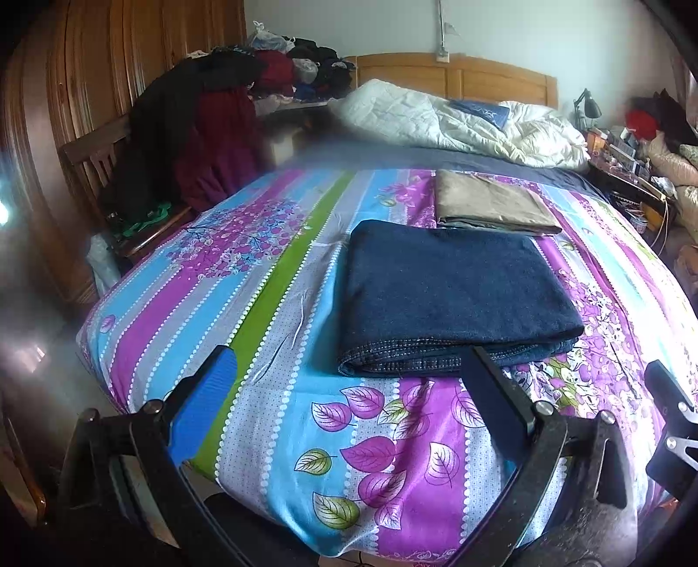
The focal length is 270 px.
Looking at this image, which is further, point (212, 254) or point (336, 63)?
point (336, 63)

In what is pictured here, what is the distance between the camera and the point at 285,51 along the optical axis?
1.239 m

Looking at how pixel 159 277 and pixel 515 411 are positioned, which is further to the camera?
pixel 159 277

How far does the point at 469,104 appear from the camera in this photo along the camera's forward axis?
3.502 feet

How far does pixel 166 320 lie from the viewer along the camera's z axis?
0.358 m

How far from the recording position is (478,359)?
91 mm

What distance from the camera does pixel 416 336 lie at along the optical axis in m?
0.261

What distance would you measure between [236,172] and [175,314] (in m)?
0.984

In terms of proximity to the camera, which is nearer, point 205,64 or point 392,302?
point 392,302

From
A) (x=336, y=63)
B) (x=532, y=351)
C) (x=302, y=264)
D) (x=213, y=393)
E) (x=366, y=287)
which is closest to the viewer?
(x=213, y=393)

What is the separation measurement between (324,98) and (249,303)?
145.5 centimetres

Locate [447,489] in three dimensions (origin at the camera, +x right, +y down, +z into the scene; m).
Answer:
(0.091, 0.187, 0.167)

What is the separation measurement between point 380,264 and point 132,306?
1.487 ft

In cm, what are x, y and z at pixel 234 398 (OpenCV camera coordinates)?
(-12.3, 13.8, 26.2)

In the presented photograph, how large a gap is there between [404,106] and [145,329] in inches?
55.12

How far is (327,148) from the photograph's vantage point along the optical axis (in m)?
1.165

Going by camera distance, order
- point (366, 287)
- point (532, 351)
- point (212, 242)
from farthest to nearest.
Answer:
point (212, 242), point (366, 287), point (532, 351)

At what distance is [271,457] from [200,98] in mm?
1211

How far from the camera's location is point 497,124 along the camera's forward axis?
999mm

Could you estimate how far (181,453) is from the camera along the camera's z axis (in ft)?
0.184

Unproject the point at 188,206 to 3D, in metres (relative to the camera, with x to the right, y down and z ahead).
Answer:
(-0.661, -0.300, 0.980)

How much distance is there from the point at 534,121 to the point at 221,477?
1777mm

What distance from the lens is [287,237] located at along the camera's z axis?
1.728ft
